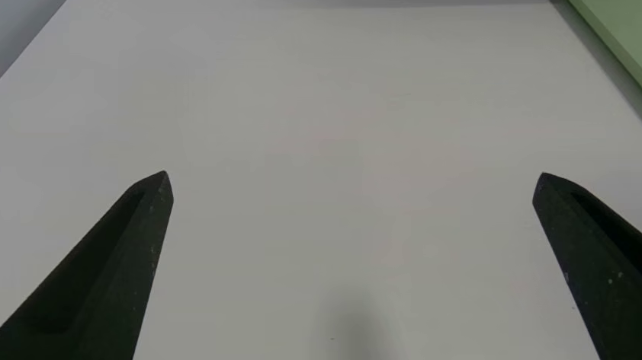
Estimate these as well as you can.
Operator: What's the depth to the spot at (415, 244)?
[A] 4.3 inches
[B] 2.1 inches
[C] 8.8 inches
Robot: C
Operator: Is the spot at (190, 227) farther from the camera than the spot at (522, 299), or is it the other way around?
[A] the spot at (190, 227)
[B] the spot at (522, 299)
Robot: A
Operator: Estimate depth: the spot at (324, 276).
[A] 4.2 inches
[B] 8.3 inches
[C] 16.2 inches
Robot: B
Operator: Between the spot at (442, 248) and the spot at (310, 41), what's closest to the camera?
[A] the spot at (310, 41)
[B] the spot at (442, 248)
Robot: B
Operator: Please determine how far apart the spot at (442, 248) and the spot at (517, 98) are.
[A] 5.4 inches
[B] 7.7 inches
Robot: A
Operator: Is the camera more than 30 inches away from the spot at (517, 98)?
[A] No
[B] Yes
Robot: A
